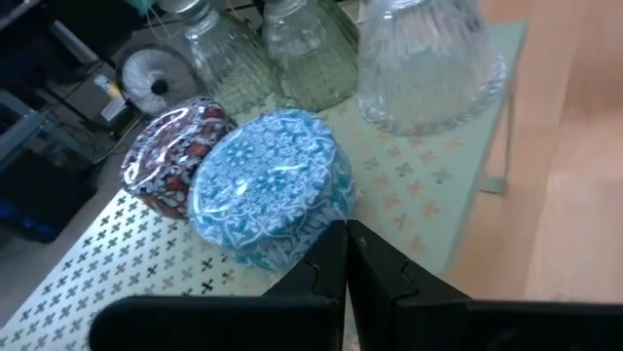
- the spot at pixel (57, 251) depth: 2111 mm
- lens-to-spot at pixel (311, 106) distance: 189 mm
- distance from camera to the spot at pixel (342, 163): 115 mm
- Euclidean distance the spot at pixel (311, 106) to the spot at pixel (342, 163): 84 mm
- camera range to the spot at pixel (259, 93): 219 mm
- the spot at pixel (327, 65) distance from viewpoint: 178 mm
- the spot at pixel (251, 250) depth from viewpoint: 105 mm
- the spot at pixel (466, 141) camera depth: 134 mm
